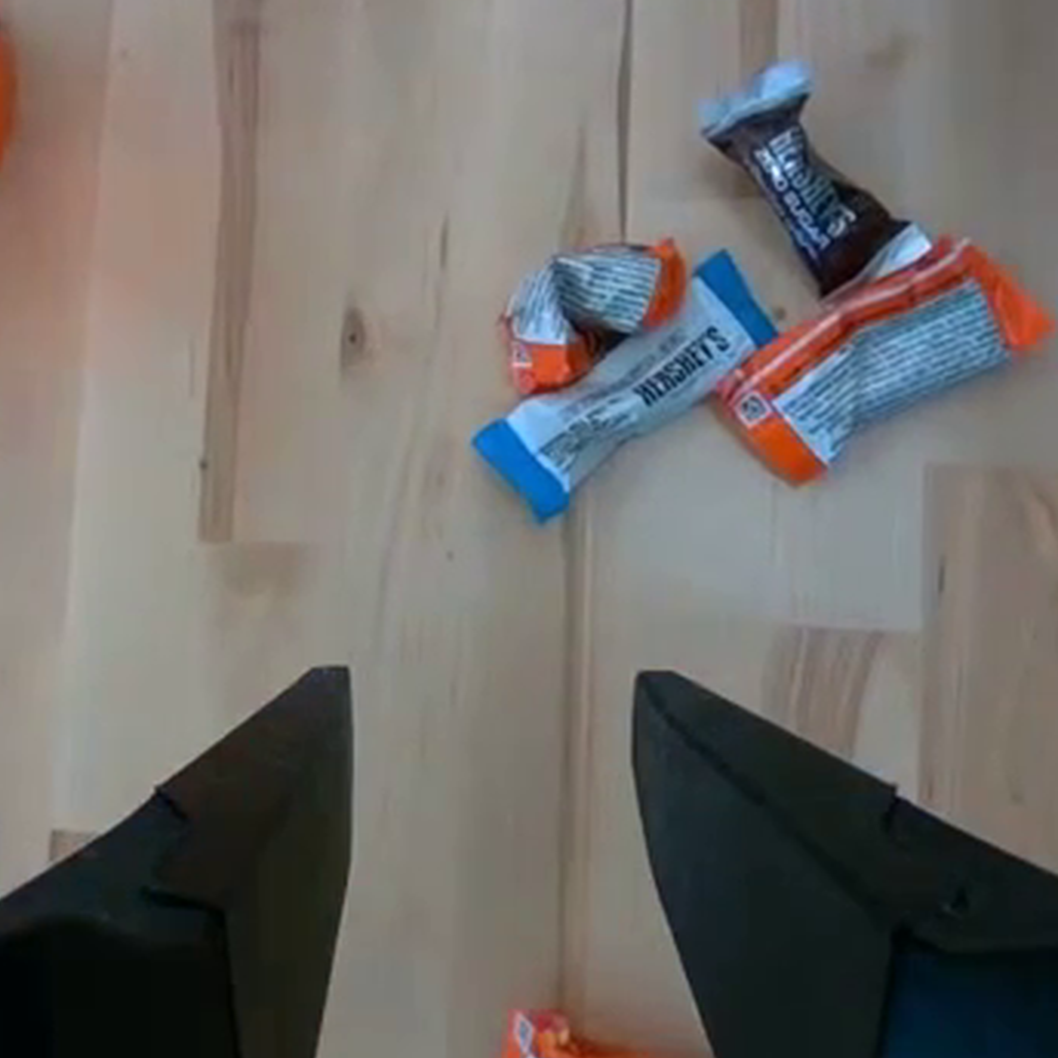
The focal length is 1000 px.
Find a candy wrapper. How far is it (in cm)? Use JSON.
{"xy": [939, 324], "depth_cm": 27.4}
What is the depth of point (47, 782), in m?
0.324
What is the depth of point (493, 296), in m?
0.311
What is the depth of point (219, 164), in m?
0.329
